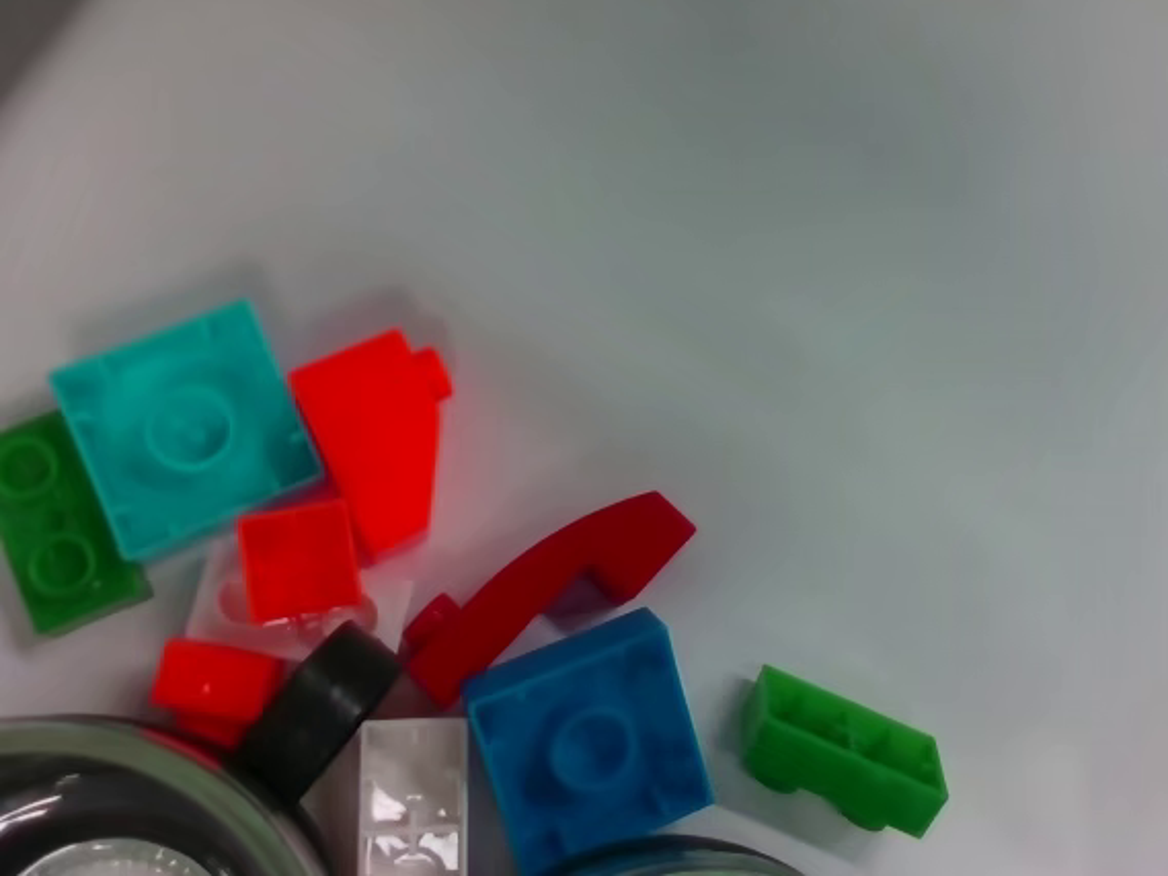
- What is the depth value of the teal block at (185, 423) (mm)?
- It's 195 mm away.
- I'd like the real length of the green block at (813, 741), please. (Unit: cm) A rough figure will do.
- 3 cm.
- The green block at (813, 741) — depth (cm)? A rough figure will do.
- The camera is 19 cm from the green block at (813, 741).
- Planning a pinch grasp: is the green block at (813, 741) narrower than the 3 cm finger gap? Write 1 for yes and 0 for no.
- 1
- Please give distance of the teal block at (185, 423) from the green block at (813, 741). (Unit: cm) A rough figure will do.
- Straight line: 11 cm.
